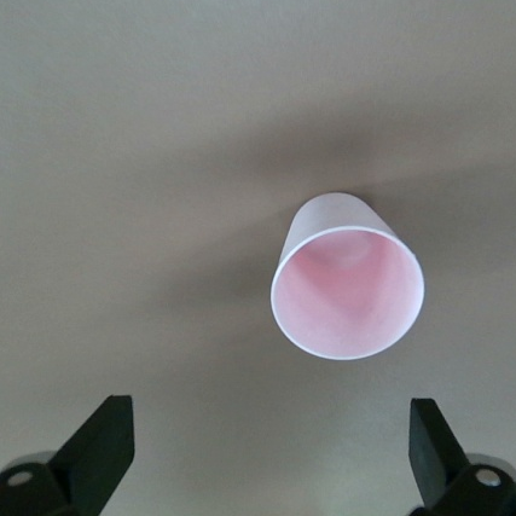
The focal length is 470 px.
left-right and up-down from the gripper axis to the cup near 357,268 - Right 44 mm and up 26 mm
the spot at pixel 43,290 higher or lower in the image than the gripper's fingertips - Higher
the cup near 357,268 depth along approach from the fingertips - 138 mm
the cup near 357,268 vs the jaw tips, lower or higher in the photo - Higher
